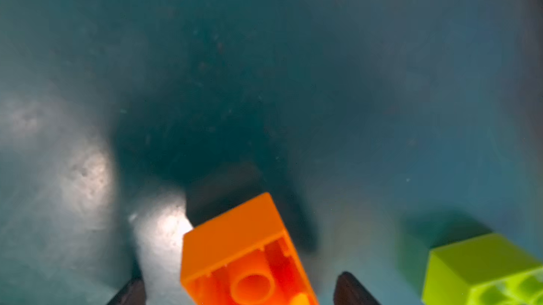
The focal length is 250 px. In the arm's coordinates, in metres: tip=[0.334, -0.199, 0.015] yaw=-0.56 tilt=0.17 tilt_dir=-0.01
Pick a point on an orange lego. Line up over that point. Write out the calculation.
Orange lego: at (243, 275)
Where the gripper would land: (233, 284)
Error right in the image ≈ 0.001 m
Error up in the image ≈ 0.022 m
Image right, in the arm's axes = (cos(yaw), sin(yaw)) = (cos(-0.56), sin(-0.56)) = (0.847, -0.531)
Image up, in the arm's axes = (-sin(yaw), cos(yaw)) = (0.531, 0.847)
Move = error right * image right + error up * image up = 0.001 * (0.847, -0.531) + 0.022 * (0.531, 0.847) = (0.013, 0.018) m
Target = tip + move = (0.334, -0.199) + (0.013, 0.018) = (0.347, -0.181) m
Distance to move = sqrt(0.013^2 + 0.018^2) = 0.022 m
Lined up before moving (within 0.02 m)? 0.022 >= 0.02, so no
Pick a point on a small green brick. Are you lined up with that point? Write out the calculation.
Small green brick: at (483, 286)
Where the gripper would land: (233, 284)
Error right in the image ≈ 0.092 m
Error up in the image ≈ 0.000 m
Image right, in the arm's axes = (cos(yaw), sin(yaw)) = (cos(-0.56), sin(-0.56)) = (0.847, -0.531)
Image up, in the arm's axes = (-sin(yaw), cos(yaw)) = (0.531, 0.847)
Move = error right * image right + error up * image up = 0.092 * (0.847, -0.531) + 0.000 * (0.531, 0.847) = (0.078, -0.049) m
Target = tip + move = (0.334, -0.199) + (0.078, -0.049) = (0.412, -0.248) m
Distance to move = sqrt(0.078^2 + (-0.049)^2) = 0.092 m
Lined up (within 0.02 m)? 0.092 >= 0.02, so no
